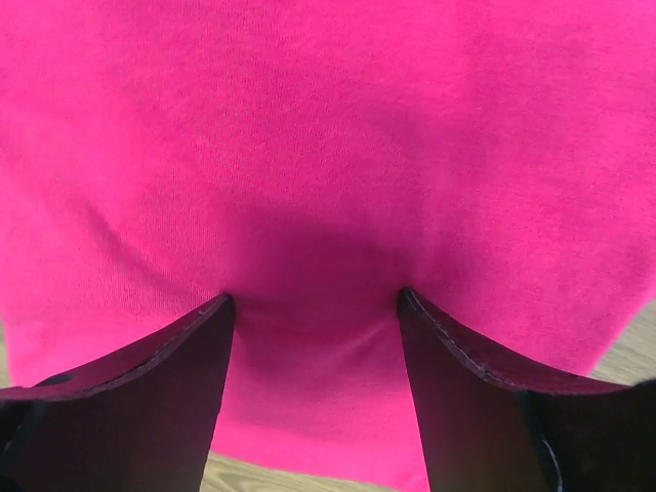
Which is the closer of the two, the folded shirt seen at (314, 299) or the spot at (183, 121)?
The spot at (183, 121)
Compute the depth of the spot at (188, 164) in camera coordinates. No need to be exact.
13 centimetres
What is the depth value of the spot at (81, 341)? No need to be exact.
16 centimetres
